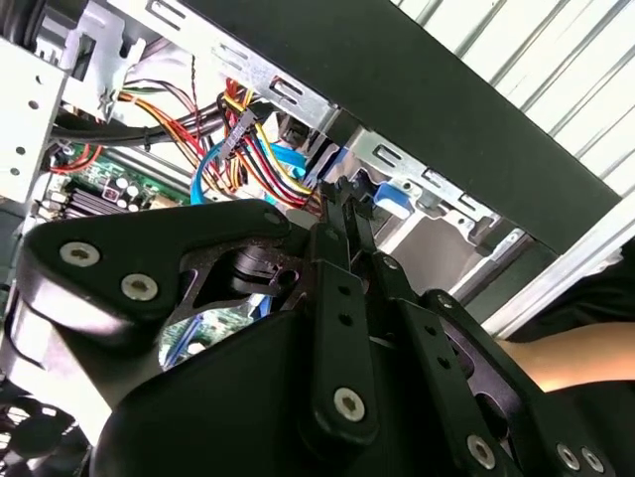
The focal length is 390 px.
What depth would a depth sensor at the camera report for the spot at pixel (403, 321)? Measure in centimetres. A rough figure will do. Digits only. 10
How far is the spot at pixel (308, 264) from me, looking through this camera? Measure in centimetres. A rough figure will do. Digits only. 10
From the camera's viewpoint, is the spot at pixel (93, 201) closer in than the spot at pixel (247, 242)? nope
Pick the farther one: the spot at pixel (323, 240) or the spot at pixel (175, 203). spot at pixel (175, 203)
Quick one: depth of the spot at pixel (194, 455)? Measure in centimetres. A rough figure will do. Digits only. 5
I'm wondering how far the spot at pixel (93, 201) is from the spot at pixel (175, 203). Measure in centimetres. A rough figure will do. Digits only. 6
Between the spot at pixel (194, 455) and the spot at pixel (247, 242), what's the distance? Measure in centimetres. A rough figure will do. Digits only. 5
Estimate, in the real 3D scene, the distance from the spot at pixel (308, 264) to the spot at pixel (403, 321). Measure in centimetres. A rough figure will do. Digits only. 3
